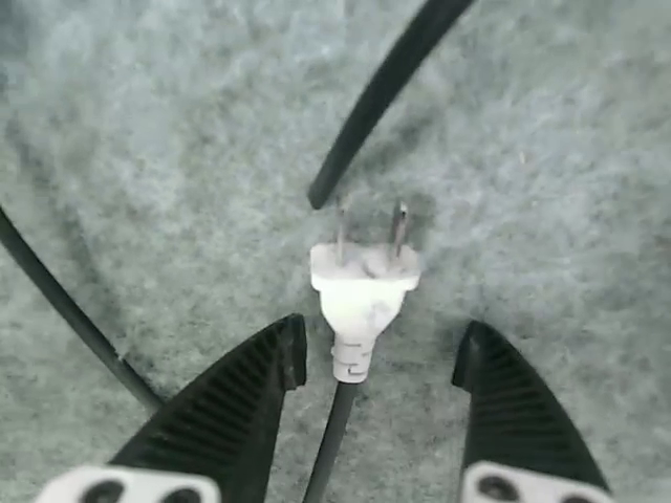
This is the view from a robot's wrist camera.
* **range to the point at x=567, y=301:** 12 centimeters
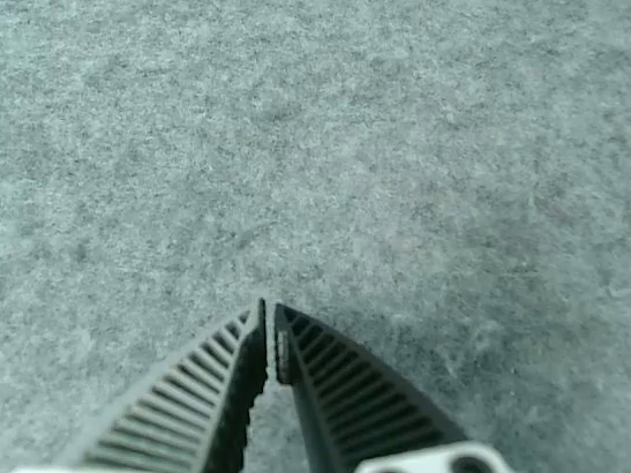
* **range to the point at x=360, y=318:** 15 centimeters
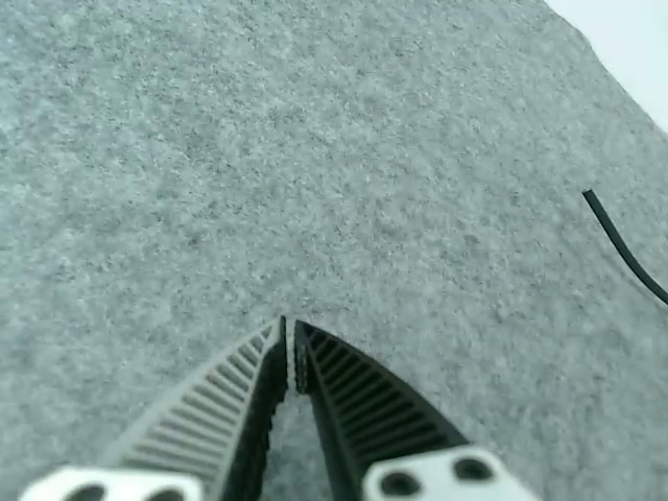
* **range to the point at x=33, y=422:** 13 centimeters
